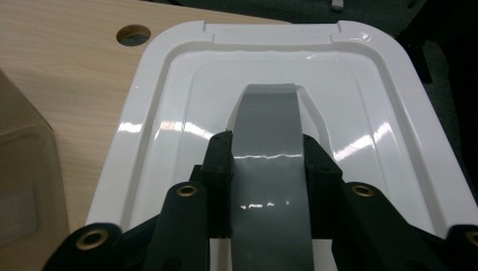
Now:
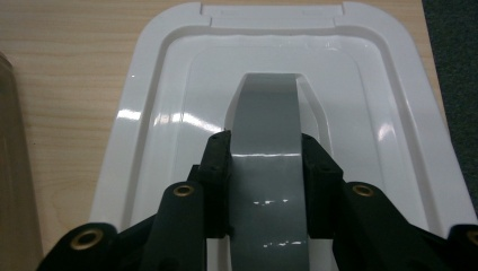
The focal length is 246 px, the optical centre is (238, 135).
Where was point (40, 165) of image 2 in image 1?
[67, 195]
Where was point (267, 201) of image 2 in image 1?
moved
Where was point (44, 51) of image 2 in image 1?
[73, 120]
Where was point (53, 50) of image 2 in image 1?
[79, 120]
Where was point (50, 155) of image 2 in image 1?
[74, 189]
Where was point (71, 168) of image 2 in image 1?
[87, 198]
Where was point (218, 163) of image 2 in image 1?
on the gripper
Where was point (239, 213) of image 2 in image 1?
moved
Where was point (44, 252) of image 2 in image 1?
hidden
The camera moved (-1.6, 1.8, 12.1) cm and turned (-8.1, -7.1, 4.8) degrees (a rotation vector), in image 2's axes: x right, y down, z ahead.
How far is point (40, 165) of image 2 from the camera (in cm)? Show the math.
Match in image 1: (67, 195)
Lens distortion: small
Without the rotation = (67, 195) rotated by (8.1, 7.1, -4.8) degrees = (116, 168)
Parallax in x = 116 − 40 = 76 px
Pixels from centre = 116 − 238 = -122 px
Depth = (focal length × move right − pixels from centre × move ahead) / parallax = (246 × (-1.6) − (-122) × 12.1) / 76 = (-393.6 − (-1476.2)) / 76 = 1082.6 / 76 = 14.2 cm
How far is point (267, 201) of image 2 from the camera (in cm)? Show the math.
Match in image 1: it moved, so can't triangulate
Estimated depth ≈ 7.7 cm
